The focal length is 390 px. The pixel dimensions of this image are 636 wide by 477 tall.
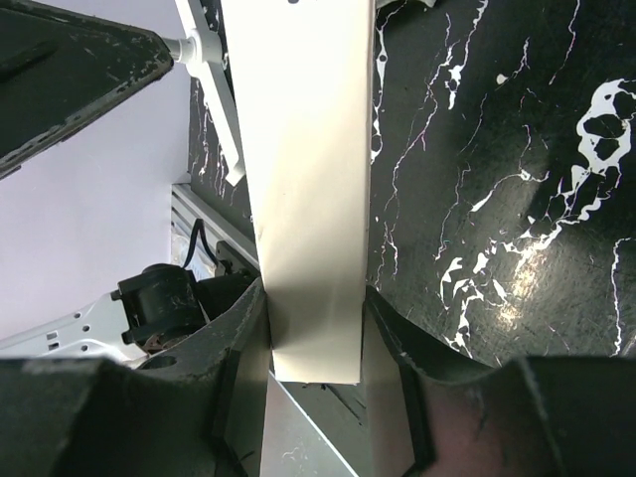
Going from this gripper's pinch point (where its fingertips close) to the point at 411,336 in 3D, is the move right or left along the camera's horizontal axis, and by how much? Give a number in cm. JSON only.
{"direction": "right", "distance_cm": 2.3}

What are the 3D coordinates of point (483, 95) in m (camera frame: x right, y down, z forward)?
(0.097, -0.089, 0.233)

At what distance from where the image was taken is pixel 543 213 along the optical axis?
8.48 inches

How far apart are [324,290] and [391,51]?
0.23 m

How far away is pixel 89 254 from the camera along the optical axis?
0.65 meters

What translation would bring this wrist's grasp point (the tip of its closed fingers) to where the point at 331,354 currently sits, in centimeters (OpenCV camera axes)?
(0.5, 1.9, -1.5)

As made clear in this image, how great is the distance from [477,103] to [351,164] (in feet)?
0.57

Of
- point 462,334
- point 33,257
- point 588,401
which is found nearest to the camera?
point 588,401

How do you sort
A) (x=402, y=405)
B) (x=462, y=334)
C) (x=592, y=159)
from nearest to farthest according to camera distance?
(x=402, y=405)
(x=592, y=159)
(x=462, y=334)

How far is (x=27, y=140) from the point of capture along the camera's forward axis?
12.6 centimetres

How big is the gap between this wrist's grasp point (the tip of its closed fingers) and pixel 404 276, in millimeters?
164

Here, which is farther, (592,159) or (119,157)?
(119,157)

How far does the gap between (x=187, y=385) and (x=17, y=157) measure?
0.12m

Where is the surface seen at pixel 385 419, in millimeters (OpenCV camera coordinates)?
(15, 43, 93)

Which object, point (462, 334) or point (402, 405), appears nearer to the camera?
point (402, 405)

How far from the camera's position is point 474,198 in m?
0.25

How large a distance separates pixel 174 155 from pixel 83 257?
229 mm

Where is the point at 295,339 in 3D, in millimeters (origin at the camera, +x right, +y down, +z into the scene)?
(-9, 33, 132)

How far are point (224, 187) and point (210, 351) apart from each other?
47.0 centimetres

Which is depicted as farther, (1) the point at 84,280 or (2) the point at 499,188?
(1) the point at 84,280

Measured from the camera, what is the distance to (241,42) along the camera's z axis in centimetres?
8.6

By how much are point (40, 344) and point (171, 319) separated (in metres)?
0.11

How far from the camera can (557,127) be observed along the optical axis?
20.4 cm

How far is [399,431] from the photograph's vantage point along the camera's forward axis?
0.08m

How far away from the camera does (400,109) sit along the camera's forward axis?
0.28 metres

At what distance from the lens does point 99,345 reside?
359 millimetres

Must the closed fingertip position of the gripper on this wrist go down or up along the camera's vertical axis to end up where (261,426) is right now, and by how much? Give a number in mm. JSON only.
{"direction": "down", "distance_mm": 33}
